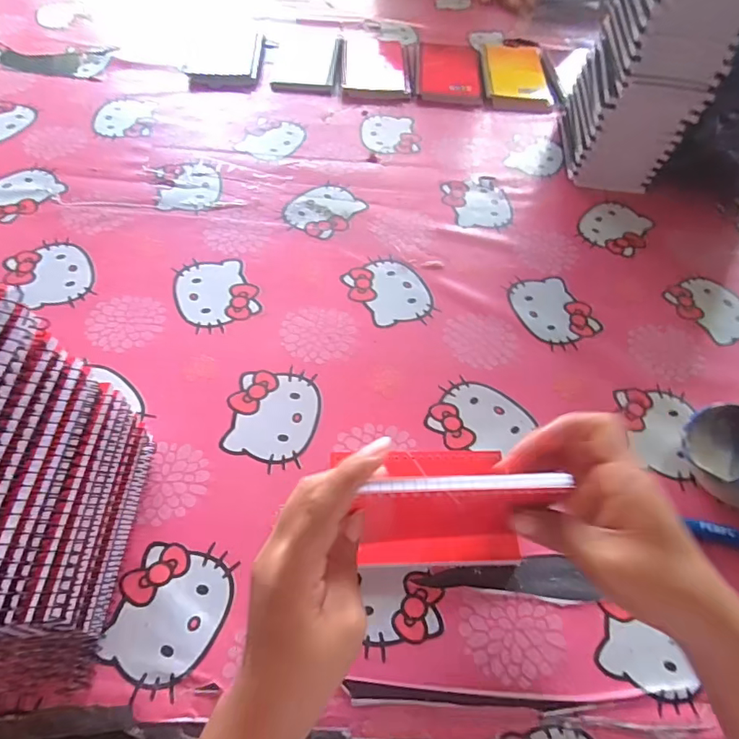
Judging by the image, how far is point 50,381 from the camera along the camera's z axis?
24.7 cm

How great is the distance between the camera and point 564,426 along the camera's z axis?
0.287 metres

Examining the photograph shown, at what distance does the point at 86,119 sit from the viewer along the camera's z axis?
1.937 ft

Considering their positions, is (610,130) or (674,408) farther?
(610,130)

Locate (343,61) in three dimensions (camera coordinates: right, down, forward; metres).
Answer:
(-0.036, -0.427, 0.676)

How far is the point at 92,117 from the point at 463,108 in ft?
1.529

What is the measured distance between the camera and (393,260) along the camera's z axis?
1.622ft

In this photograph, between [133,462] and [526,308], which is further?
[526,308]

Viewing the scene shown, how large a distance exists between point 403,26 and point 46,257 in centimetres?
62.6

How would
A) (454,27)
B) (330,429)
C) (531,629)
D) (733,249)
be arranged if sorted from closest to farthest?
(531,629), (330,429), (733,249), (454,27)

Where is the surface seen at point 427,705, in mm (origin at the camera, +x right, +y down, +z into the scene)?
(35, 203, 295)

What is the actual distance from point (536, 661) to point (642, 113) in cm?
53.4

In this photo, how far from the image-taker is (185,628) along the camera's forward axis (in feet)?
1.015

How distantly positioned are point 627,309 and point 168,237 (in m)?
0.461

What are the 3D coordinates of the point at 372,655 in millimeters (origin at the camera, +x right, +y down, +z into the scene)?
(2, 181, 308)

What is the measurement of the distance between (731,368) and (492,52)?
539mm

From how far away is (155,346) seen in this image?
0.425m

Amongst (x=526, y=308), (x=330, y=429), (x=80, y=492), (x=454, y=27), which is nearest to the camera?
(x=80, y=492)

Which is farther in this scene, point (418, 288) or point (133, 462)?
point (418, 288)

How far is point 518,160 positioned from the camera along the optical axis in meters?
0.592

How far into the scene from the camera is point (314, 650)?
0.732ft

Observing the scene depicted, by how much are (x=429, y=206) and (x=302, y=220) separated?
14.1cm

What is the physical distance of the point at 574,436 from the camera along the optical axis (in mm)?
283
